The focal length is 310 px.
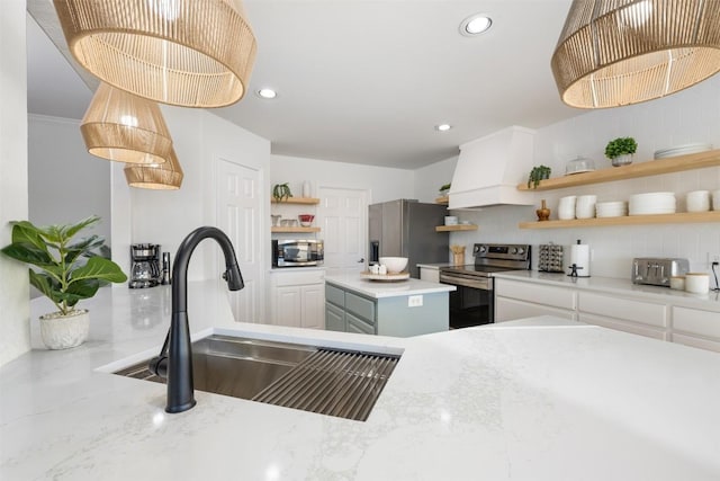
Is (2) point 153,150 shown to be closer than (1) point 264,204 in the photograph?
Yes

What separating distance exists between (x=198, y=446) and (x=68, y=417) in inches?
12.4

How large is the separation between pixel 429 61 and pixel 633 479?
2.30 meters

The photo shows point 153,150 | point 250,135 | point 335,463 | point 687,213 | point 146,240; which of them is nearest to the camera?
point 335,463

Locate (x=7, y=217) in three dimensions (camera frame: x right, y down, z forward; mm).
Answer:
(-1021, -65, 905)

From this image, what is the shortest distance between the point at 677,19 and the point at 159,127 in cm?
196

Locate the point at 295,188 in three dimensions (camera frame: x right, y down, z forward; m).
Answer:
(-0.95, -0.76, 4.60)

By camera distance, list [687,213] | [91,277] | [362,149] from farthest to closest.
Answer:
[362,149] > [687,213] > [91,277]

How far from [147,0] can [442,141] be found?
361cm

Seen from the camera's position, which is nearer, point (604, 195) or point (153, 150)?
point (153, 150)

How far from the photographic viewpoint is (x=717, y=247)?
87.3 inches

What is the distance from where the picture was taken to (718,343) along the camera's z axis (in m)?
1.80

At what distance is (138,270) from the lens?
2434 mm

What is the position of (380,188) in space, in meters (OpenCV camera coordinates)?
(0.35, -0.87, 5.25)

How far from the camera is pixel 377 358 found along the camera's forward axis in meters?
1.02

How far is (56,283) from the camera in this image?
1017 mm

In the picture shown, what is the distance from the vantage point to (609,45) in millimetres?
779

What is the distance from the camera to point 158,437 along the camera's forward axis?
557mm

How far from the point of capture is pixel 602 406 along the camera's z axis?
662 millimetres

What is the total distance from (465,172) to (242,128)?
2635 mm

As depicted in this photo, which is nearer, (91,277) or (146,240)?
(91,277)

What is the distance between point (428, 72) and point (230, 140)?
212 cm

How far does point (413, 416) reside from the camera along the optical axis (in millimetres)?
627
